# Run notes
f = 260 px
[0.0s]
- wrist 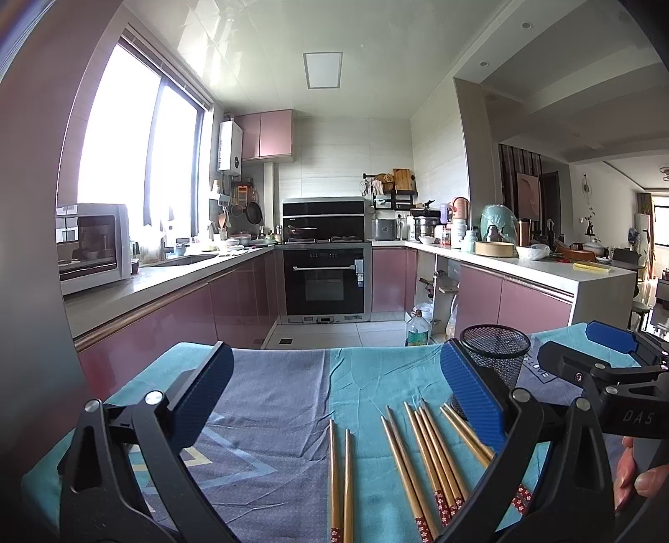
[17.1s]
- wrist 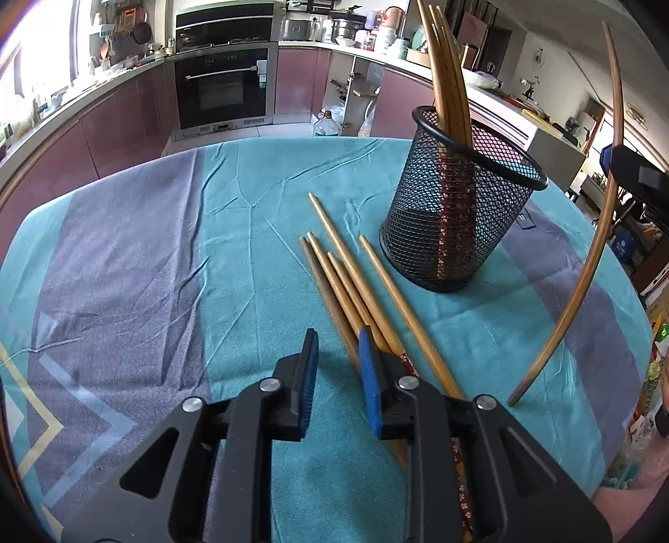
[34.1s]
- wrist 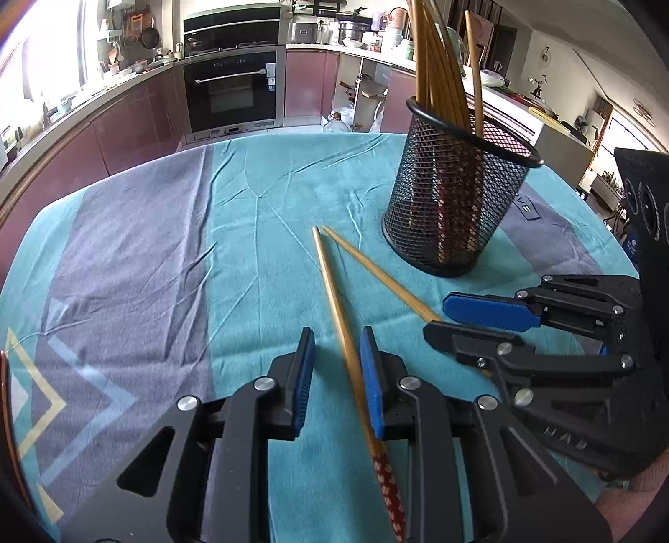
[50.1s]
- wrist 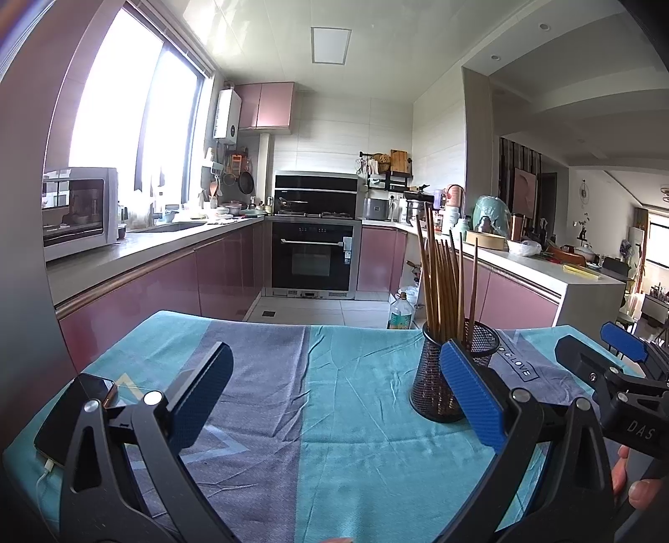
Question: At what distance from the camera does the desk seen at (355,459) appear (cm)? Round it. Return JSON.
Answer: {"estimate_cm": 21}

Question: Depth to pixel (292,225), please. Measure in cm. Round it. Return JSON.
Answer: {"estimate_cm": 241}

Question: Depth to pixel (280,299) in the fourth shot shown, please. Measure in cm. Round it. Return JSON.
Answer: {"estimate_cm": 244}

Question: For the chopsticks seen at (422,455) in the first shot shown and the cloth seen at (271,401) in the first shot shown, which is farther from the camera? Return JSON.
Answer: {"estimate": "cloth"}

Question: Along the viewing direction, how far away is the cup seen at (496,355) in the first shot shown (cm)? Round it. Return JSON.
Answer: {"estimate_cm": 21}

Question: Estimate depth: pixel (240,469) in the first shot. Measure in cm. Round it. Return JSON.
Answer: {"estimate_cm": 17}

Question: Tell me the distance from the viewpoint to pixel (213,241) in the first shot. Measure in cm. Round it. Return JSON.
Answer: {"estimate_cm": 204}

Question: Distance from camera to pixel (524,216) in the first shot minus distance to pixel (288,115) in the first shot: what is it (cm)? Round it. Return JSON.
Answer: {"estimate_cm": 44}

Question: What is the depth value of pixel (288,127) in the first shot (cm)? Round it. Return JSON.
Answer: {"estimate_cm": 248}

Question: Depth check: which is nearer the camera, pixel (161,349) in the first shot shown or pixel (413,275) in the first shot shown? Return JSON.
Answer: {"estimate": "pixel (161,349) in the first shot shown"}

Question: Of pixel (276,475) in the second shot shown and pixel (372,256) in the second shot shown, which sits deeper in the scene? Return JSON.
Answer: {"estimate": "pixel (372,256) in the second shot shown"}

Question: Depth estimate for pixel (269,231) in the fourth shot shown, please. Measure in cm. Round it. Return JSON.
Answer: {"estimate_cm": 240}

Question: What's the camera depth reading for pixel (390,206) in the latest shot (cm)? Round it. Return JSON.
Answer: {"estimate_cm": 258}

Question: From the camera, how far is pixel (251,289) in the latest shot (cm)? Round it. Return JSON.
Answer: {"estimate_cm": 201}

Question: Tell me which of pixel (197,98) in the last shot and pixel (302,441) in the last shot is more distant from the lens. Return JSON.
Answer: {"estimate": "pixel (197,98) in the last shot"}

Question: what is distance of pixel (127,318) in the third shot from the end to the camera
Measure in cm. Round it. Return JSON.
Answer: {"estimate_cm": 11}

